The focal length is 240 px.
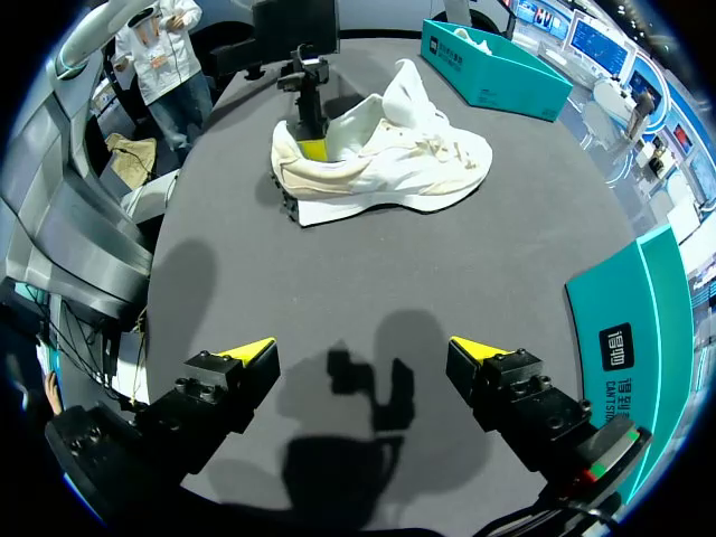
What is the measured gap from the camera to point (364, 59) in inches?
20.38

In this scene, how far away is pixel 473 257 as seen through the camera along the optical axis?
0.265 metres

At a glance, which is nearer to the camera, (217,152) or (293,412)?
(293,412)

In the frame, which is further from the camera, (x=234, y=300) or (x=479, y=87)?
(x=479, y=87)

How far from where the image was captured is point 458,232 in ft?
0.917

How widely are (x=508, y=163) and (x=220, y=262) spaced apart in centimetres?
47.2

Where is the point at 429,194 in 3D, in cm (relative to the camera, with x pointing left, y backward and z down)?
(-7.8, -26.7, -7.6)

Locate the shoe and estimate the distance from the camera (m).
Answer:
(393,168), 0.228 m

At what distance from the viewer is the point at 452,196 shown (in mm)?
278

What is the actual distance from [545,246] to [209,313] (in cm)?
46.0

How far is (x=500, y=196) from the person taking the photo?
30.3 centimetres

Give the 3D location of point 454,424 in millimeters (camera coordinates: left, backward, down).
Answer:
(-96, -190, 175)

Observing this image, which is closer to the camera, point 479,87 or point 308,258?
point 308,258

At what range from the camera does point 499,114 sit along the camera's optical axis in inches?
15.76

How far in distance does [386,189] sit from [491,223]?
0.153 metres

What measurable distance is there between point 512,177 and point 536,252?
136mm

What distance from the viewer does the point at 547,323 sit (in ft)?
0.742

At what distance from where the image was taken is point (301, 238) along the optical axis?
0.281 m
